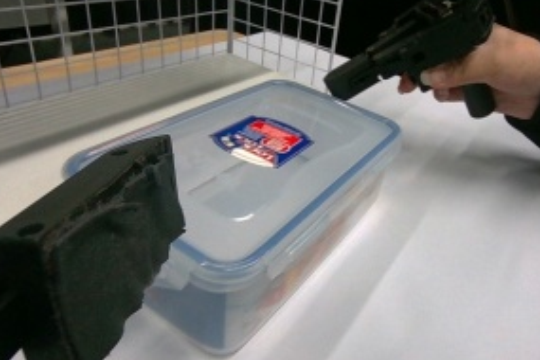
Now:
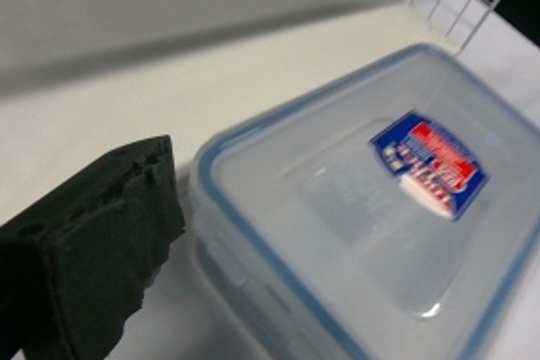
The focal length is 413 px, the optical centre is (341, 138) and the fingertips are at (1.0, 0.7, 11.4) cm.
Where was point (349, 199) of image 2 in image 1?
[186, 167]
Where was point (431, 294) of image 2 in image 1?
[248, 208]
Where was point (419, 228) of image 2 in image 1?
[244, 174]
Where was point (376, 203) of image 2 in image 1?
[208, 166]
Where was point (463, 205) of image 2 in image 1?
[285, 159]
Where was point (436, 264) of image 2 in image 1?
[256, 192]
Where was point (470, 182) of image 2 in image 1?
[295, 146]
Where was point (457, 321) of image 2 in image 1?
[270, 220]
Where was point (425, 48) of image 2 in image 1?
[273, 82]
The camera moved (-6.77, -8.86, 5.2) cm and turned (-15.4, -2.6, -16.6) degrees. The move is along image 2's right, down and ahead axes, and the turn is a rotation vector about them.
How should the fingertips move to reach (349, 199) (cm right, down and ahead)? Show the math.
Match in image 1: (186, 167)
Lens distortion: small
With the camera's turn undone = (186, 167) rotated by (15.4, 2.6, 16.6) degrees = (217, 13)
Shift in y = 13 - 199 = -186 px
Pixels from centre = 13 - 138 = -125 px
Depth = (focal length * move down - pixels from centre * move ahead) / shift = (413 * (-8.86) - (-125) * 5.2) / (-186) = (-3659.18 - (-650)) / (-186) = -3009.18 / (-186) = 16.2 cm
Right of the camera = (x - centre x) * depth / focal length = (349 - 341) * 16.2 / 413 = 0.3 cm
Down from the camera = (y - centre y) * depth / focal length = (199 - 138) * 16.2 / 413 = 2.4 cm
From the fingertips = (right, down, depth) - fingertips = (0.3, 2.4, 16.2) - (1.0, 0.7, 11.4) = (-0.7, 1.7, 4.8) cm
Would closing now pinch that exact spot? no
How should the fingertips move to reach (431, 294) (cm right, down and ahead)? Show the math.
Match in image 1: (248, 208)
Lens distortion: small
With the camera's turn undone = (248, 208) rotated by (15.4, 2.6, 16.6) degrees = (267, 71)
Shift in y = 71 - 294 = -223 px
Pixels from centre = 71 - 138 = -67 px
Depth = (focal length * move down - pixels from centre * move ahead) / shift = (413 * (-8.86) - (-67) * 5.2) / (-223) = (-3659.18 - (-348.4)) / (-223) = -3310.78 / (-223) = 14.8 cm
Right of the camera = (x - centre x) * depth / focal length = (431 - 341) * 14.8 / 413 = 3.2 cm
Down from the camera = (y - centre y) * depth / focal length = (294 - 138) * 14.8 / 413 = 5.6 cm
From the fingertips = (right, down, depth) - fingertips = (3.2, 5.6, 14.8) - (1.0, 0.7, 11.4) = (2.2, 4.9, 3.4) cm
Would closing now pinch that exact spot? no
